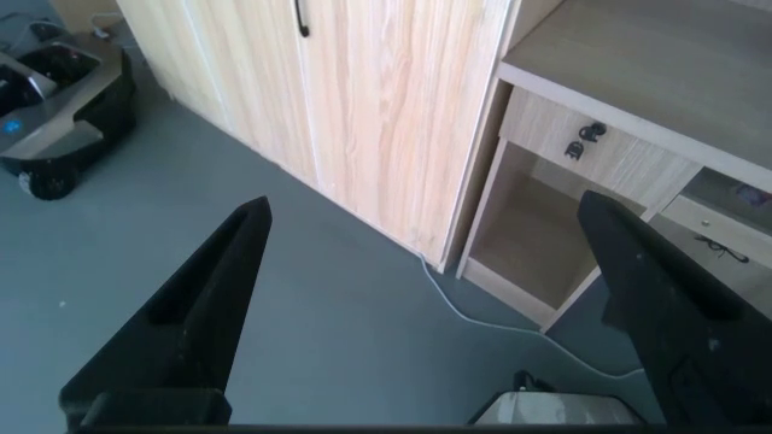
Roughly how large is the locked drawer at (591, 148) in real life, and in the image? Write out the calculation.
True size: about 28.1 cm
Edges: (507, 111), (672, 185)
Apparent size = sqrt((672 - 507)^2 + (185 - 111)^2) = 181 px
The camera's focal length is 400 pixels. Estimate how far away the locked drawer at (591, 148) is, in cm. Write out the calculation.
Depth = focal length * true size / apparent size = 400 * 28.1 / 181 = 62.1 cm
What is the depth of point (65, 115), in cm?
124.7
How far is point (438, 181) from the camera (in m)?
0.90
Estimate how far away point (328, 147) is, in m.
1.07
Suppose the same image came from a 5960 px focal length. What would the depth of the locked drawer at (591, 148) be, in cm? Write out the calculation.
Depth = focal length * true size / apparent size = 5960 * 28.1 / 181 = 925.3 cm
